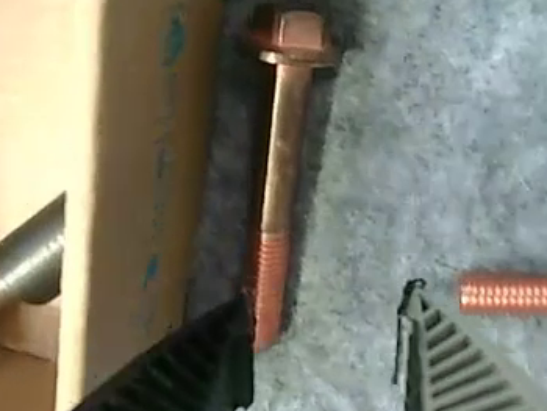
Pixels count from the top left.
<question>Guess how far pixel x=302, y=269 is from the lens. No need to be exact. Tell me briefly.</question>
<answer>6 in.</answer>
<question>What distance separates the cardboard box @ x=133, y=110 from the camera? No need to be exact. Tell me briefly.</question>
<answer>5 in from the camera.</answer>
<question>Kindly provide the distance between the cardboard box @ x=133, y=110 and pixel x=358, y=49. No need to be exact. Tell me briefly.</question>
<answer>Just about 2 in.</answer>
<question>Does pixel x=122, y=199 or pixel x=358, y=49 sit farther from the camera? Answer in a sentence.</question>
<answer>That would be pixel x=358, y=49.</answer>
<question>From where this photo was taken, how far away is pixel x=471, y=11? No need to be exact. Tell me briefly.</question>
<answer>Looks like 5 in.</answer>
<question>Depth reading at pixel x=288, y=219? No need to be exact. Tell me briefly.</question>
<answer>About 6 in.</answer>
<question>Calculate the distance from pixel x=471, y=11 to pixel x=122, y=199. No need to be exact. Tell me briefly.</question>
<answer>Around 3 in.</answer>
